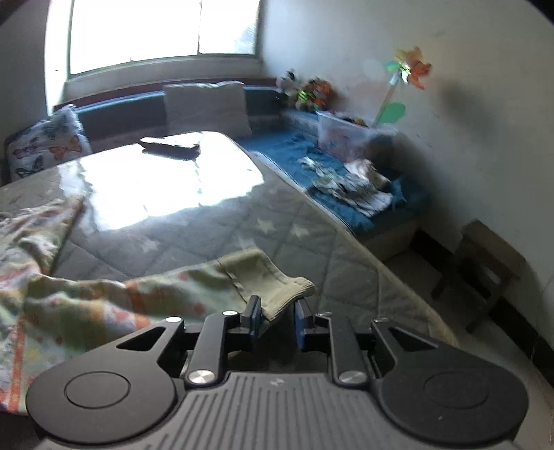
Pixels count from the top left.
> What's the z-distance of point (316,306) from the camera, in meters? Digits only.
0.205
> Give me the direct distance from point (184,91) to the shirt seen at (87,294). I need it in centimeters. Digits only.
182.4
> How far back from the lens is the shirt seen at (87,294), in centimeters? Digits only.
17.0
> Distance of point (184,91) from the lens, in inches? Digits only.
60.3
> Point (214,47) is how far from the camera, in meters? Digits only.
2.137
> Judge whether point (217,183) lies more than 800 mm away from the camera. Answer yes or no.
No
